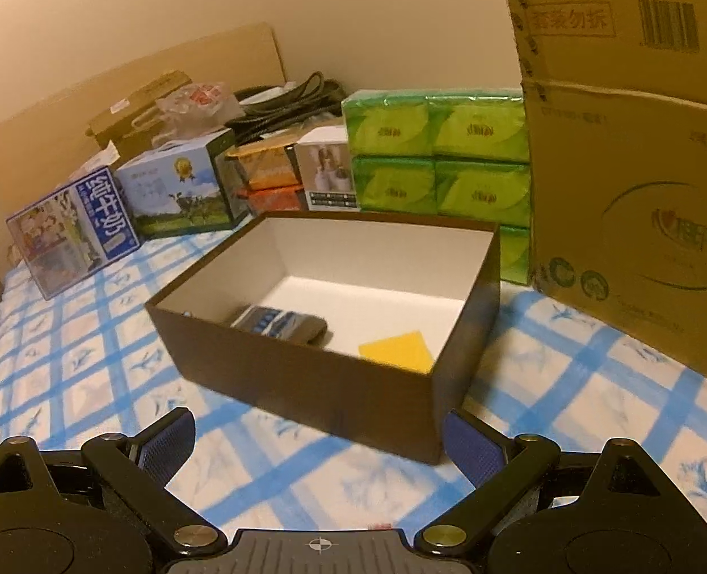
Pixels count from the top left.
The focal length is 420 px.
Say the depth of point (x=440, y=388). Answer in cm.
31.0
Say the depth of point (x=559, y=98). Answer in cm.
36.9
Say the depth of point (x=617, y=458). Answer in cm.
7.3
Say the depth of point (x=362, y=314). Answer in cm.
55.5
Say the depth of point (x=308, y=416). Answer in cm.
39.8
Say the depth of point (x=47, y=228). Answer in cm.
77.5
